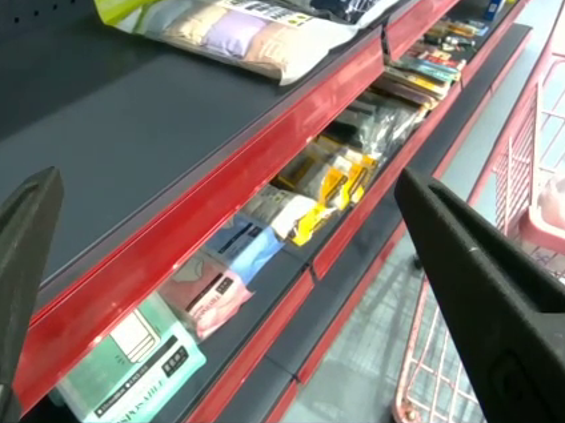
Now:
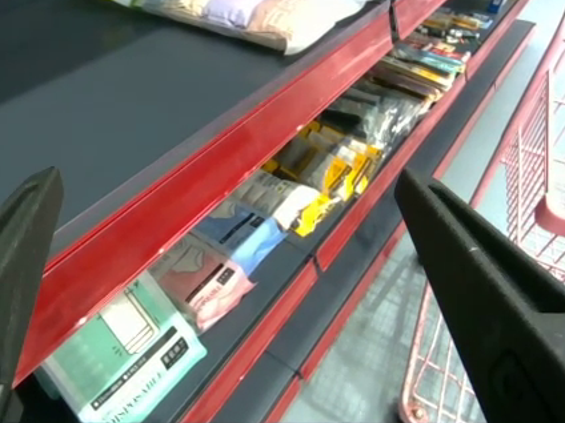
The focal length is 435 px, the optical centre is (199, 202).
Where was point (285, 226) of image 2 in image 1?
[283, 236]
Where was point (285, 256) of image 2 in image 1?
[283, 264]
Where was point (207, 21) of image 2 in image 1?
[206, 50]
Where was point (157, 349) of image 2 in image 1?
[158, 357]
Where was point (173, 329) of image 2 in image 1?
[174, 338]
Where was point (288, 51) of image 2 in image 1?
[283, 81]
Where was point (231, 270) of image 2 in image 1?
[229, 279]
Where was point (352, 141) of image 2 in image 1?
[348, 151]
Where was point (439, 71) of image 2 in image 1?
[434, 79]
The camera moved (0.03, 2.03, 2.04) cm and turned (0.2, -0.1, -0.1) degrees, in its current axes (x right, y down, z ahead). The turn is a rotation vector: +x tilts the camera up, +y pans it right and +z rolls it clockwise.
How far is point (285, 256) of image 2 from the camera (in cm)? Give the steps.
In image 1: (283, 264)
Lens distortion: small
Without the rotation = (283, 264) rotated by (-0.2, 0.1, 0.1) degrees = (284, 266)
Parallax in y = 266 - 256 = 10 px
Pixels from centre = 266 - 202 = 64 px
Depth = (focal length * move down - pixels from centre * move ahead) / parallax = (435 * 2.03 - 64 * 2.04) / 10 = (883.05 - 130.56) / 10 = 752.49 / 10 = 75.2 cm
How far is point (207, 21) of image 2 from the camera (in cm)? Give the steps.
In image 1: (206, 50)
Lens distortion: small
Without the rotation = (206, 50) rotated by (-0.2, 0.1, 0.1) degrees = (207, 52)
Parallax in y = 52 - 21 = 31 px
Pixels from centre = 52 - 202 = -150 px
Depth = (focal length * move down - pixels from centre * move ahead) / parallax = (435 * 2.03 - (-150) * 2.04) / 31 = (883.05 - (-306)) / 31 = 1189.05 / 31 = 38.4 cm
